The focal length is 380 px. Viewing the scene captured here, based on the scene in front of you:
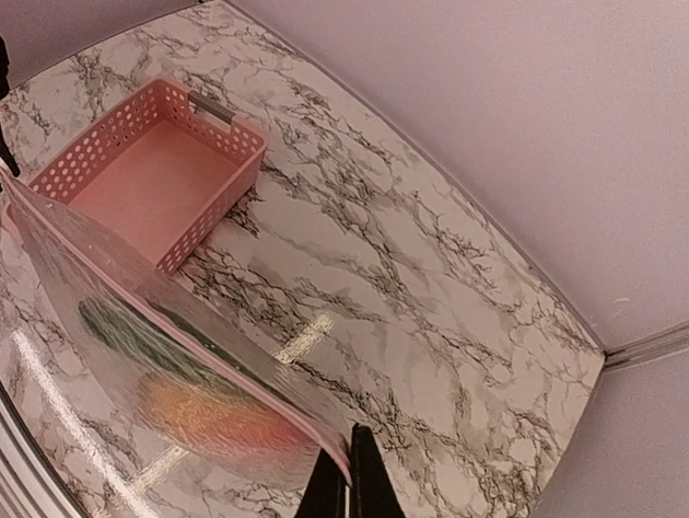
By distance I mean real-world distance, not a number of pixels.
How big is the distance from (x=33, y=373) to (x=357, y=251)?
0.448 meters

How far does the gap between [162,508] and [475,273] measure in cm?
52.5

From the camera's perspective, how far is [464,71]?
19.80 inches

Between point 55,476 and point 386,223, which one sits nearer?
point 55,476

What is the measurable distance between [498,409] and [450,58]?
1.695 ft

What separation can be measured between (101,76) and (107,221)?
1.047 feet

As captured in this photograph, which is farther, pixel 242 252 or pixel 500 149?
pixel 500 149

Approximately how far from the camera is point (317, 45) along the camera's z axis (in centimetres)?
65.6

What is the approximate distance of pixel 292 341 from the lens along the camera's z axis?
436 mm

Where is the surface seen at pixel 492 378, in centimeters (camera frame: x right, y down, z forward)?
(21.0, 16.8, 48.8)

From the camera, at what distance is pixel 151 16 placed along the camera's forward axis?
0.642 metres

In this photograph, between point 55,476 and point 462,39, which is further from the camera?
point 462,39

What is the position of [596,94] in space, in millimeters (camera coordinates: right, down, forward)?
(331, -213, 385)

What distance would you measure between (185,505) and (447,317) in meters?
0.409

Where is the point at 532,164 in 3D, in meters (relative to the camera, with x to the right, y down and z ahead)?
(0.289, -0.144, 0.520)

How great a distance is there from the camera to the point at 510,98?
1.574 ft

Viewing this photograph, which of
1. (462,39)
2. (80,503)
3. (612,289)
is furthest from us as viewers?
(612,289)

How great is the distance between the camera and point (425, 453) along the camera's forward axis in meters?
0.420

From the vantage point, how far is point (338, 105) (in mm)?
624

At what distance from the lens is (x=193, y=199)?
1.546 ft

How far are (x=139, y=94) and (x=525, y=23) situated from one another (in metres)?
0.529

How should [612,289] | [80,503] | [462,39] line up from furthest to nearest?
[612,289]
[462,39]
[80,503]

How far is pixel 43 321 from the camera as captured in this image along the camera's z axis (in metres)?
0.349
